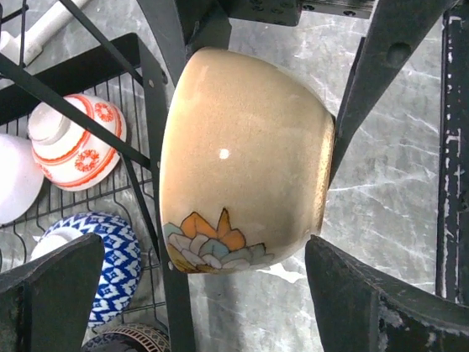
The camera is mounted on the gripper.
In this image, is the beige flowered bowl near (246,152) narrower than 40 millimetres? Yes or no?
No.

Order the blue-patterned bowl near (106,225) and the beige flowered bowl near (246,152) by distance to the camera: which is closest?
The beige flowered bowl.

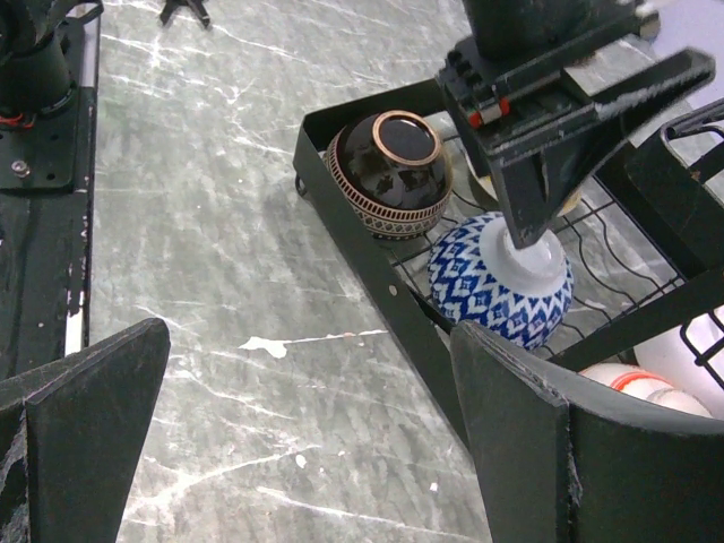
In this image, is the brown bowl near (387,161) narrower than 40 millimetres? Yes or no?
No.

